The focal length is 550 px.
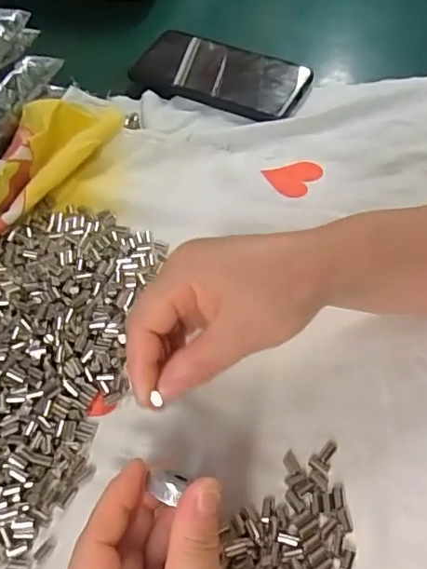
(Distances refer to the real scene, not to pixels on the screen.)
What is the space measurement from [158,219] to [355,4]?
0.386 meters

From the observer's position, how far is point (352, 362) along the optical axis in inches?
13.18

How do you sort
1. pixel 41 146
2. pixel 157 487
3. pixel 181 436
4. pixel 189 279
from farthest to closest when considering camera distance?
pixel 41 146
pixel 181 436
pixel 189 279
pixel 157 487

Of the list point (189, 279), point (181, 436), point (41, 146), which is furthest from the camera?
point (41, 146)

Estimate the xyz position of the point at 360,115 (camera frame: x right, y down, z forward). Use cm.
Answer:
(12.5, -14.4, 47.0)

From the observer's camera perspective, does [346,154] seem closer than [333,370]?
No

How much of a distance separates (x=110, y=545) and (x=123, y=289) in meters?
0.185

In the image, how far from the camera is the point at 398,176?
0.421 meters

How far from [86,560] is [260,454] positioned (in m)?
0.116

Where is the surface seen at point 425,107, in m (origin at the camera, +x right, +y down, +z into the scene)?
(0.182, -0.151, 0.473)

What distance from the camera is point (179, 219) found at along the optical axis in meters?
0.410

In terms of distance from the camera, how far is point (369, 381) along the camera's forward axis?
327mm

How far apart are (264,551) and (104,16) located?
23.83 inches

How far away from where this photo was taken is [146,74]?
1.705ft

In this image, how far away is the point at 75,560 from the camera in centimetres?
21.6

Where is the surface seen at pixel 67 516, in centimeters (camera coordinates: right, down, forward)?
(-7.8, 12.4, 29.1)

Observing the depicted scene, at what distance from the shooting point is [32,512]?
0.948ft

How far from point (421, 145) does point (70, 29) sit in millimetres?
424

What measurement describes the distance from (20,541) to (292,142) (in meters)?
0.350

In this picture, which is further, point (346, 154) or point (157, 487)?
point (346, 154)

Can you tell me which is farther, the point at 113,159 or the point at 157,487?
the point at 113,159

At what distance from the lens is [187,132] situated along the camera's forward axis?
0.463 metres

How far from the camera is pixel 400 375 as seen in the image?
32.6 centimetres
